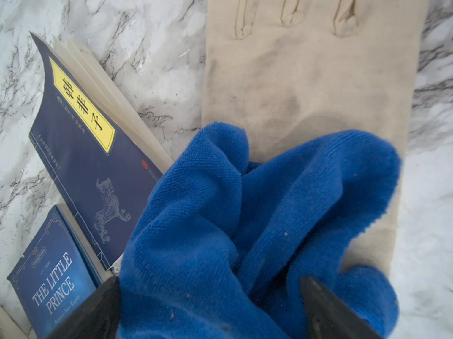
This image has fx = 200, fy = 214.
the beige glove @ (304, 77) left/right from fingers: Right by 6.6 cm.
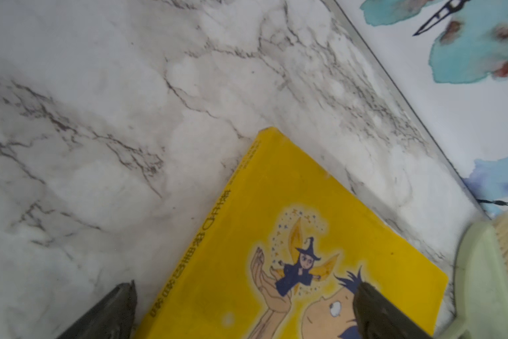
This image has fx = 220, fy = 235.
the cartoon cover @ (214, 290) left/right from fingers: Left by 1.2 cm.
